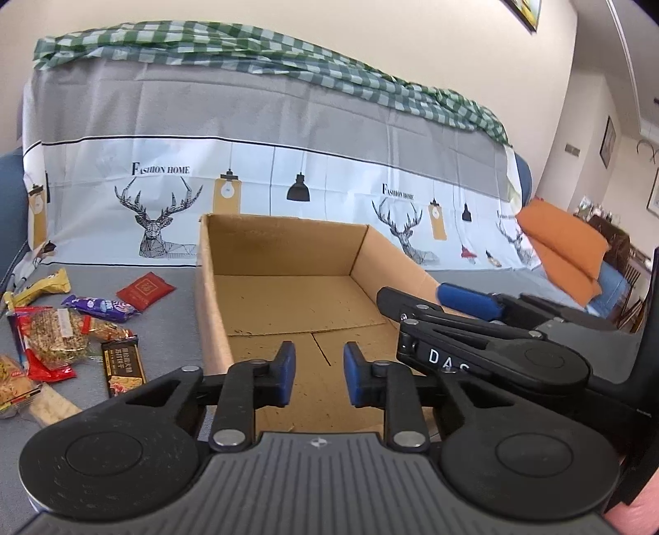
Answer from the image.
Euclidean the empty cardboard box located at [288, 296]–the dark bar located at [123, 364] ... 257 mm
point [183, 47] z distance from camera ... 447 mm
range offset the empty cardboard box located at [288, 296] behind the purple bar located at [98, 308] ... 132 mm
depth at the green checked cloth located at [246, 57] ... 531 mm
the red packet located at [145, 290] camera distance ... 406 mm
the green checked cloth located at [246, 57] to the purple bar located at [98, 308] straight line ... 574 mm
